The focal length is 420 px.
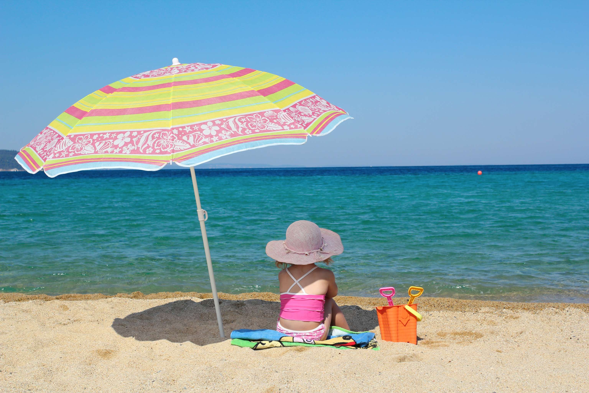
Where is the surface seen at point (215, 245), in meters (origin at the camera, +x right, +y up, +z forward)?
(-1.56, -0.96, 8.33)

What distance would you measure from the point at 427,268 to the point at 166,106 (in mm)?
4985

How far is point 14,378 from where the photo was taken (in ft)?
8.94

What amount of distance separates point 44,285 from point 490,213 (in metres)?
11.4

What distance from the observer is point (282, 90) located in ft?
10.4

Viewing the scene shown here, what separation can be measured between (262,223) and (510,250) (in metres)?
5.83

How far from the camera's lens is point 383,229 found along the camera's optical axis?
984cm

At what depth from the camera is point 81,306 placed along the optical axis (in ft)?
14.8

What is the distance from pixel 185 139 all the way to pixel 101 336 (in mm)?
2158

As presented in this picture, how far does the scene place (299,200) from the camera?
1786 centimetres

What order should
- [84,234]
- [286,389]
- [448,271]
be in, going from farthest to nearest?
[84,234] → [448,271] → [286,389]

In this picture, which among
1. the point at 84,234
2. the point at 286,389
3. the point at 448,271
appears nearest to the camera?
the point at 286,389

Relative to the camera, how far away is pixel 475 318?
4223 mm

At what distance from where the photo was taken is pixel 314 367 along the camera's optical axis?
2.73 metres

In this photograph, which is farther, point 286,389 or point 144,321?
point 144,321

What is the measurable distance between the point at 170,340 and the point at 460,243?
20.5 feet

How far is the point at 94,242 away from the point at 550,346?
802 centimetres

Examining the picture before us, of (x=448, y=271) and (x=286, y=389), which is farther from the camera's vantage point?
(x=448, y=271)

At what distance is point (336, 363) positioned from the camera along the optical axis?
2.79 metres

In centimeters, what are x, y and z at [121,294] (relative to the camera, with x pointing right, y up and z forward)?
(-216, -121, 527)

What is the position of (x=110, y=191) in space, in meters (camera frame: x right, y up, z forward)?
(-10.26, 0.25, 23.67)

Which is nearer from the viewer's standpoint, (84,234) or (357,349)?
(357,349)

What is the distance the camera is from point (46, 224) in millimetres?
10836
